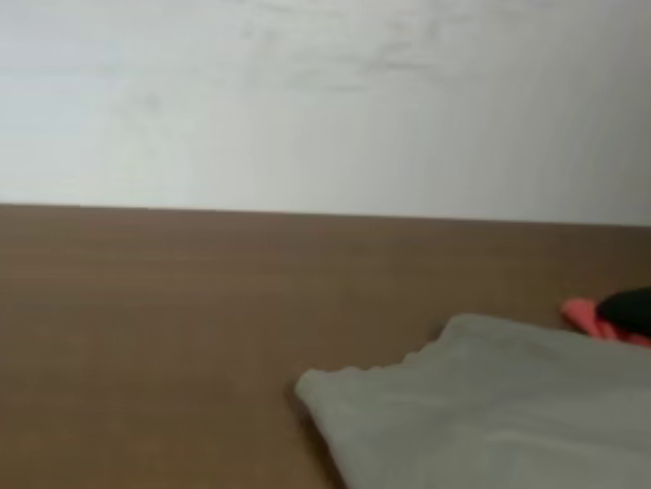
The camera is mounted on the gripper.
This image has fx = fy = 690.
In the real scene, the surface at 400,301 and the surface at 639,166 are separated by 28.1 cm, point to point.
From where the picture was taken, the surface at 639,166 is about 65.4 cm away.
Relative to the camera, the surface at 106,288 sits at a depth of 48.5 cm.
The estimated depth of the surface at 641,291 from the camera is 50.8 cm.
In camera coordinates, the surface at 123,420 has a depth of 36.0 cm.
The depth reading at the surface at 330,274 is 53.8 cm.
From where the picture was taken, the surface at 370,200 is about 63.9 cm away.
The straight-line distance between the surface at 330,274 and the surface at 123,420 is 22.3 cm.
